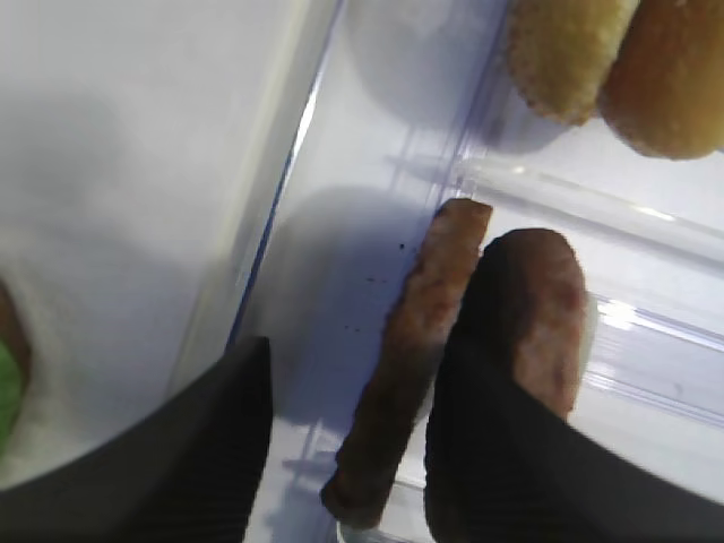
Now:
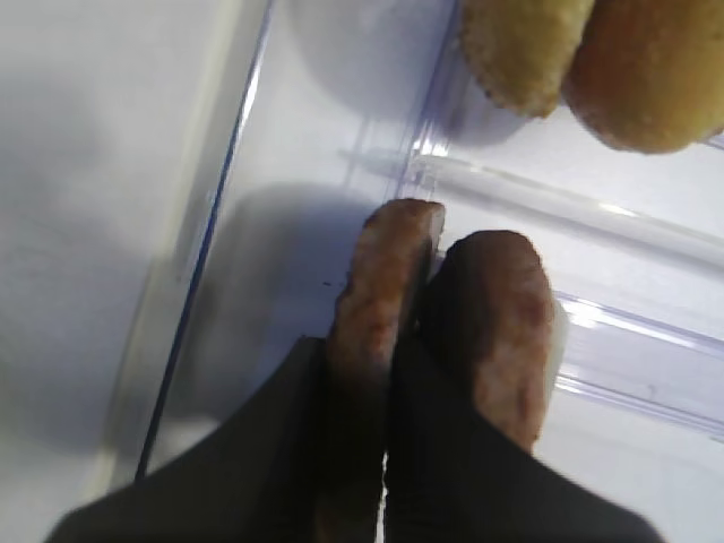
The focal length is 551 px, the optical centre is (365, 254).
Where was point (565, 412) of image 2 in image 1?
[594, 407]
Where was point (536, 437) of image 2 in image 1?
[571, 408]
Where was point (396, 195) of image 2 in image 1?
[439, 197]
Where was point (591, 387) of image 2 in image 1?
[619, 384]
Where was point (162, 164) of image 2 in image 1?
[227, 166]
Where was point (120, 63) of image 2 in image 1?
[193, 75]
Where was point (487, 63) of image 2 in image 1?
[530, 76]
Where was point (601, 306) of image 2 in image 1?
[631, 307]
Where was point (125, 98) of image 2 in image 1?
[196, 106]
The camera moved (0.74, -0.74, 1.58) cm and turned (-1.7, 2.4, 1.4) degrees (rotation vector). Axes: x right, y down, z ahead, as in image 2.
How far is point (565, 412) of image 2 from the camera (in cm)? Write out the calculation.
Match in image 1: (594, 407)
Lens distortion: small
Without the rotation = (594, 407) rotated by (1.7, -2.4, -1.4) degrees = (569, 382)
Shift in y = 382 - 412 = -30 px
Pixels from centre = 382 - 254 = 128 px
Depth = (focal length * move down - pixels from centre * move ahead) / shift = (551 * (-0.74) - 128 * 1.58) / (-30) = (-407.74 - 202.24) / (-30) = -609.98 / (-30) = 20.3 cm
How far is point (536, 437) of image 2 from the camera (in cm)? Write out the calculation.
Match in image 1: (571, 408)
Lens distortion: small
Without the rotation = (571, 408) rotated by (1.7, -2.4, -1.4) degrees = (547, 384)
Shift in y = 384 - 437 = -53 px
Pixels from centre = 384 - 254 = 130 px
Depth = (focal length * move down - pixels from centre * move ahead) / shift = (551 * (-0.74) - 130 * 1.58) / (-53) = (-407.74 - 205.4) / (-53) = -613.14 / (-53) = 11.6 cm
